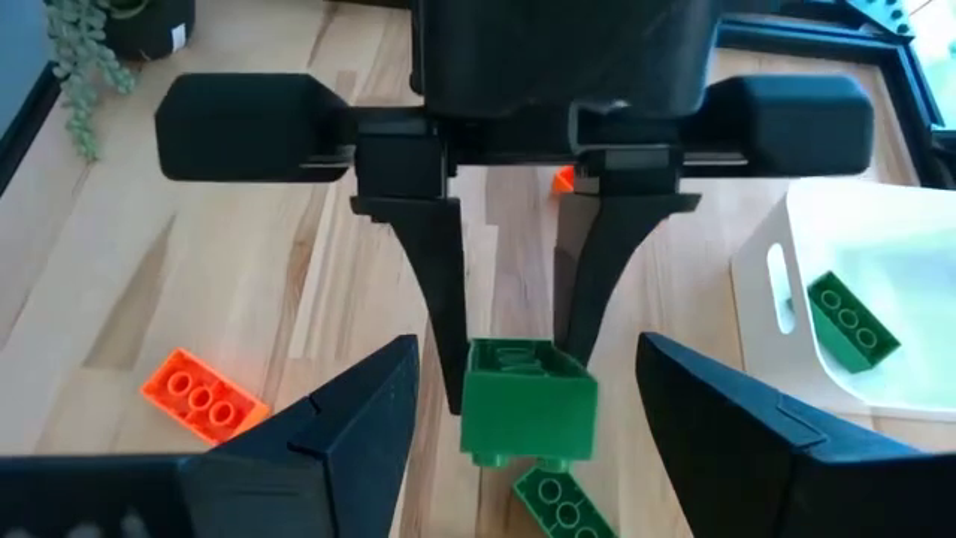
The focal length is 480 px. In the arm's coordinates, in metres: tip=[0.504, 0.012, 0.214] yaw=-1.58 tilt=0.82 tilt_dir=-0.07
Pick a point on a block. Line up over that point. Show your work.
Block: at (526, 396)
Spot straight below the gripper: (525, 365)
Error right in the picture ~ 0.000 m
Error up in the picture ~ -0.007 m
Picture right, in the arm's axes = (cos(yaw), sin(yaw)) = (cos(-1.58), sin(-1.58)) = (-0.009, -1.000)
Picture up, in the arm's axes = (-sin(yaw), cos(yaw)) = (1.000, -0.009)
Move = error right * picture right + error up * picture up = 0.000 * (-0.009, -1.000) + (-0.007) * (1.000, -0.009) = (-0.007, 0.000) m
New position = tip + move = (0.504, 0.012) + (-0.007, 0.000) = (0.497, 0.012) m
Length of the move = sqrt((-0.007)**2 + 0.000**2) = 0.007 m
Lined up before moving (within 0.02 m)? 0.007 < 0.02, so yes
